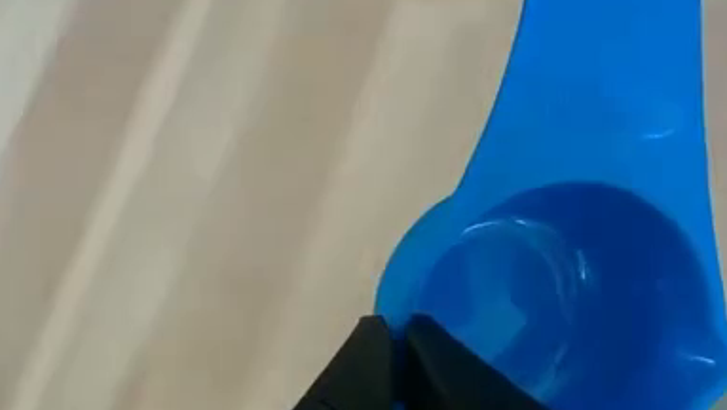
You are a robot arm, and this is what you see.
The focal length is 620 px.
Q: I want to know how far point (130, 228) is from the camera.
(a) 268 mm (b) 464 mm (c) 89 mm (d) 154 mm
A: (a)
Q: Need to know the nearer one: point (131, 128) or point (553, 298).
(a) point (131, 128) (b) point (553, 298)
A: (b)
Q: Can you tell how far point (621, 382) is from the camera?
(a) 128 mm (b) 213 mm
A: (a)
Q: If I'm looking through this camera, how far away is point (141, 52)?
(a) 283 mm (b) 143 mm (c) 72 mm
A: (a)
Q: From the viewpoint of this shot, is point (6, 245) under 500 mm away?
(a) No (b) Yes
A: (b)
